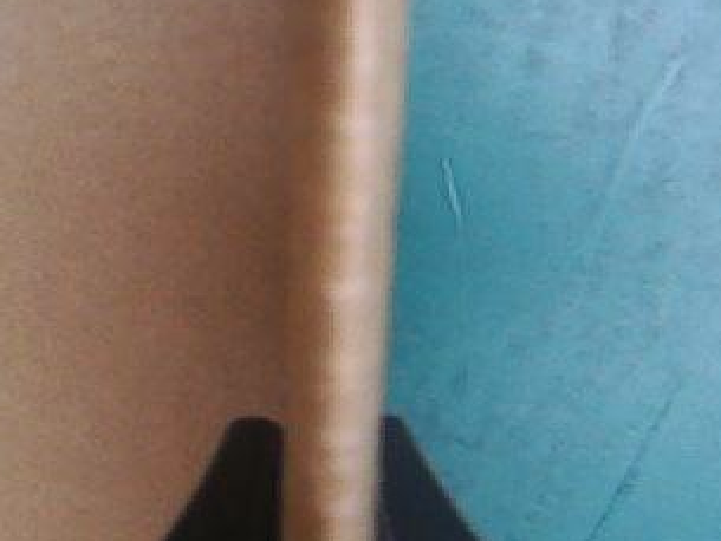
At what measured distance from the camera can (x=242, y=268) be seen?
165mm

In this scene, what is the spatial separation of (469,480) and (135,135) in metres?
0.075

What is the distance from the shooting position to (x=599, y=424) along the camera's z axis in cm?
18.3

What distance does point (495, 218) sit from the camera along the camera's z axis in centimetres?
17.4

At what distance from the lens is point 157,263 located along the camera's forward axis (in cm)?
16.5

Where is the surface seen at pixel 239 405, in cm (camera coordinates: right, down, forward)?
(-1.8, 2.0, 17.0)

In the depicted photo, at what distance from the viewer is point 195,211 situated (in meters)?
0.163

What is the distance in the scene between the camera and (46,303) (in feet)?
0.549

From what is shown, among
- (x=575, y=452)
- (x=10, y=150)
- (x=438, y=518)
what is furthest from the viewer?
(x=575, y=452)

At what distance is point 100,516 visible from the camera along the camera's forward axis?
0.578ft

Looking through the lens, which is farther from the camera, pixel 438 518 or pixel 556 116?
pixel 556 116

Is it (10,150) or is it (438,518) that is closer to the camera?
(438,518)

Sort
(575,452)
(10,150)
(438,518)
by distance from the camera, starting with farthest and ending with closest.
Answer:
(575,452), (10,150), (438,518)

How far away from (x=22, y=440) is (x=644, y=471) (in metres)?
0.095

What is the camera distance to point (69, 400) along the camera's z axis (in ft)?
0.562

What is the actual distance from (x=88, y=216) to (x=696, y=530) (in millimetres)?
105

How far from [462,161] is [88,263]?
5.6 cm

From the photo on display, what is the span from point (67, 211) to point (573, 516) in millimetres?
91

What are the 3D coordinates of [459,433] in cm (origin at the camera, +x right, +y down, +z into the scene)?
(1.5, 2.5, 18.4)

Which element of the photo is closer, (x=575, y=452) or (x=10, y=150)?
(x=10, y=150)

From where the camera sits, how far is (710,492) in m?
0.186

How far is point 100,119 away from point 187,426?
0.047 meters

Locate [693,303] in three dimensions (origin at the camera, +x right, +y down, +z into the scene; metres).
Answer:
(0.049, 0.005, 0.178)
